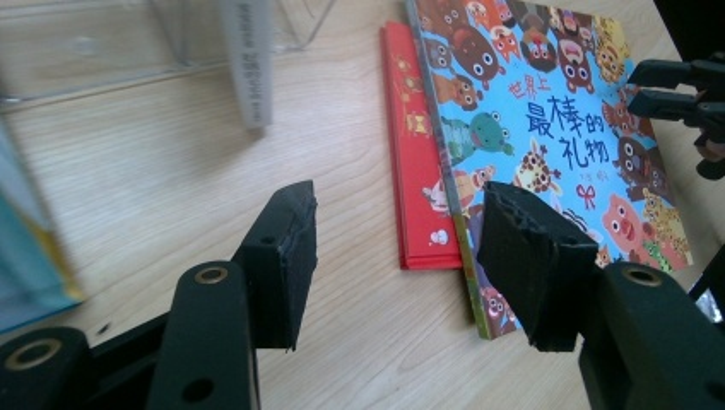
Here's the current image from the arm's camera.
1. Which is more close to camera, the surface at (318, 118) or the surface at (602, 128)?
The closer one is the surface at (318, 118).
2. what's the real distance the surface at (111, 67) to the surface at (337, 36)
Just about 13.7cm.
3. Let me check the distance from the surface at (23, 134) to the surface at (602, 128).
About 40.7cm.
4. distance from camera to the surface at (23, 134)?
It's roughly 16.9cm from the lens.
